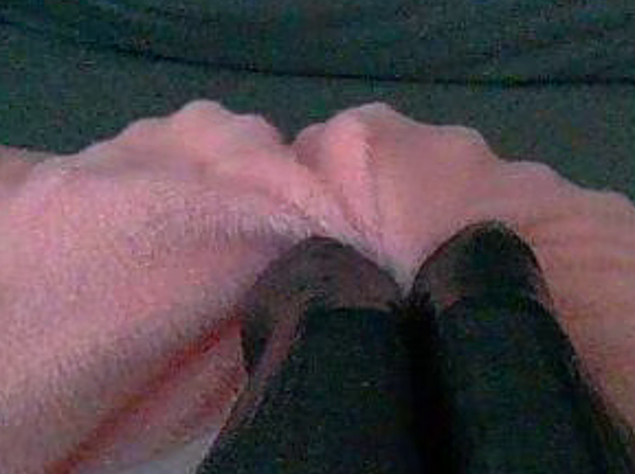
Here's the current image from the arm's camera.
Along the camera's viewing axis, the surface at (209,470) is 0.065 meters out.
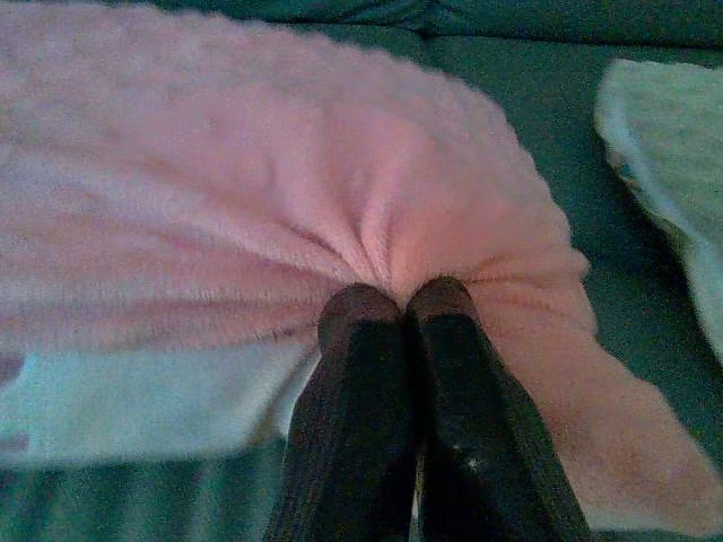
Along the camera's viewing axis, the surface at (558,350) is 0.102 meters out.
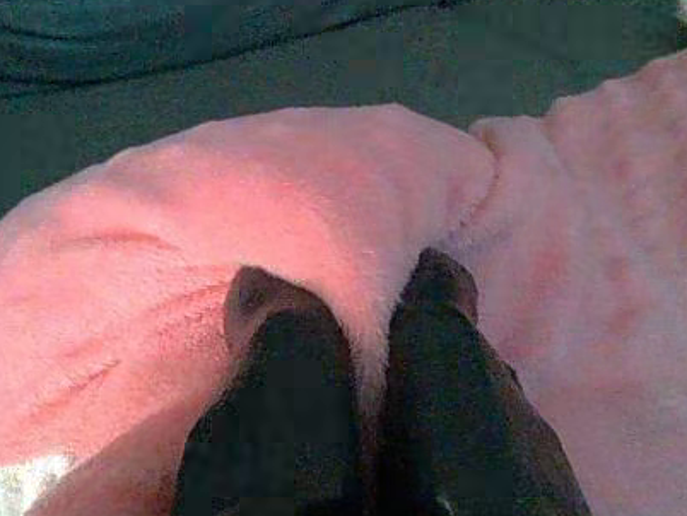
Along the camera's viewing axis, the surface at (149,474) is 0.069 meters out.
